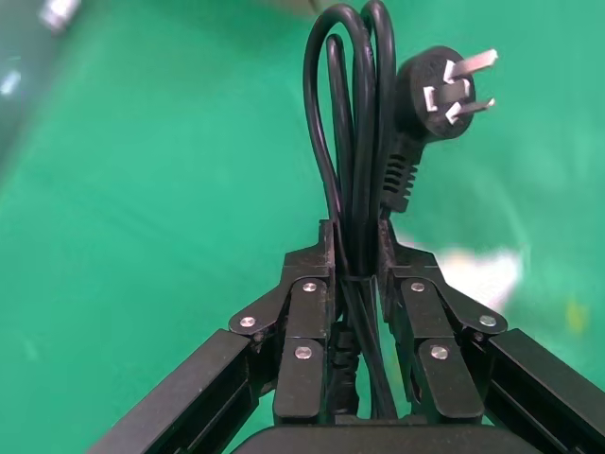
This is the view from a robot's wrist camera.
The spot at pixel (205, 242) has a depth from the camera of 404 millimetres.
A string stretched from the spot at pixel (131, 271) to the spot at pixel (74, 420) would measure 149 millimetres.
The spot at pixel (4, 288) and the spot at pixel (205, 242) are 192 millimetres apart.
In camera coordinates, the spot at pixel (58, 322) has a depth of 401 millimetres.
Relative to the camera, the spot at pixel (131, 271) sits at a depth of 402 millimetres.
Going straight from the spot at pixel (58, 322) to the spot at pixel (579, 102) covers 586 millimetres.
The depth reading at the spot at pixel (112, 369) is 397 millimetres.
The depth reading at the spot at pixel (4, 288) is 404 millimetres.
